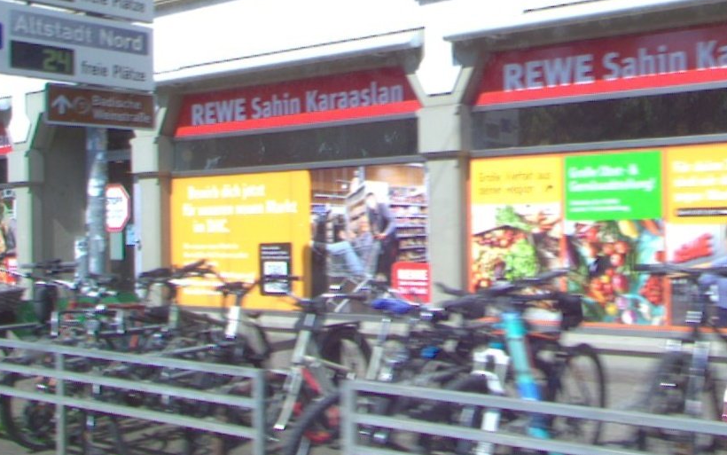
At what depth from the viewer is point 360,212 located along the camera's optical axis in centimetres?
995

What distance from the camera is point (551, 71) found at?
27.5 ft

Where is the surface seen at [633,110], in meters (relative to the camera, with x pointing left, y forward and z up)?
(-4.06, 12.72, 1.69)

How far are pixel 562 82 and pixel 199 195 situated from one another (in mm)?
5363

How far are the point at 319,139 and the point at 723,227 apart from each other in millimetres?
7102

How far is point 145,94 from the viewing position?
26.5 ft

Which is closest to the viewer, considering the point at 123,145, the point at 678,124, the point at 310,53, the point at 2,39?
the point at 2,39

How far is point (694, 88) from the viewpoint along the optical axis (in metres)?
7.46

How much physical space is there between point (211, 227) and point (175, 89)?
178 centimetres

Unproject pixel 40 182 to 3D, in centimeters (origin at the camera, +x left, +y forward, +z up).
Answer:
(480, 1380, 66)

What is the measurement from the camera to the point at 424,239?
9404 mm

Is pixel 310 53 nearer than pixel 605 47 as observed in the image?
No

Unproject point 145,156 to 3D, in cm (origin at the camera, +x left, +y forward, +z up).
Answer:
(281, 1187, 89)

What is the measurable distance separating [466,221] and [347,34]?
2.47 meters

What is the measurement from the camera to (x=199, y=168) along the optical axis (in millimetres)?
12414

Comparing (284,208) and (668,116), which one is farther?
(668,116)

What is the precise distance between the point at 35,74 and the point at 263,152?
592 centimetres

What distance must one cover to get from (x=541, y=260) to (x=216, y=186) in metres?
4.77

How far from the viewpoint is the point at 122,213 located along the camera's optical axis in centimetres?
1390

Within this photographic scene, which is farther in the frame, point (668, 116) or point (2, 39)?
point (668, 116)

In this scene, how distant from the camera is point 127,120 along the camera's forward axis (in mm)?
7952

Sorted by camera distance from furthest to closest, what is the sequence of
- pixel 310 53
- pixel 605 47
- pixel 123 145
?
1. pixel 123 145
2. pixel 310 53
3. pixel 605 47

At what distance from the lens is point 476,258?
9006 mm
